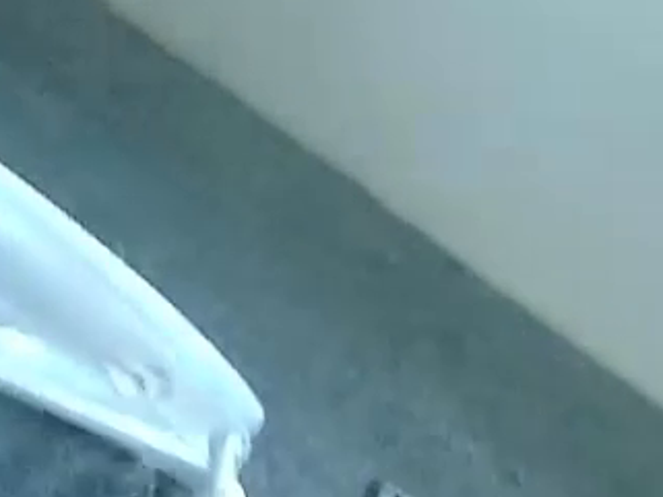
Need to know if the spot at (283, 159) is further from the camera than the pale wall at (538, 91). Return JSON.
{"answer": true}
